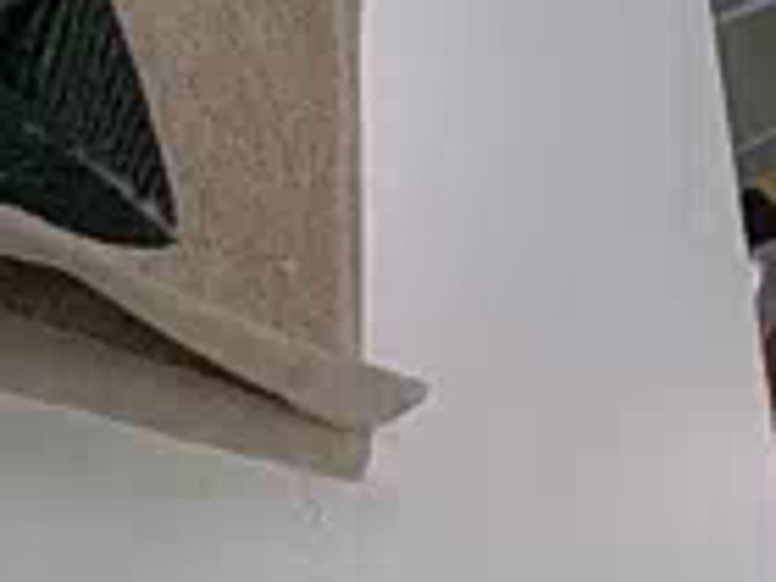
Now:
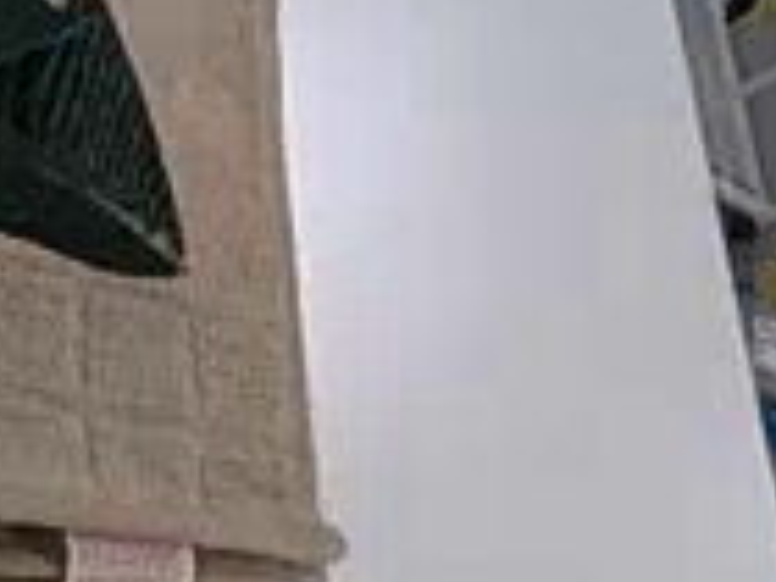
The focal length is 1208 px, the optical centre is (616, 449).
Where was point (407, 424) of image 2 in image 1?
out of view
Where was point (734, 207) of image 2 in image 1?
hidden
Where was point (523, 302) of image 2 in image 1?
out of view
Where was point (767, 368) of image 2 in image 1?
hidden
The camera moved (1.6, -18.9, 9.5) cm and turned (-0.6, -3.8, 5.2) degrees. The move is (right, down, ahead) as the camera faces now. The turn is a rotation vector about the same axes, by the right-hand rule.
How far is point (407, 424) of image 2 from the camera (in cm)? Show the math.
In image 1: out of view, so can't triangulate
Depth ≈ 36.5 cm
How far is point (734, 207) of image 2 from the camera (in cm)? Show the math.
In image 1: hidden, so can't triangulate
Depth ≈ 230.8 cm
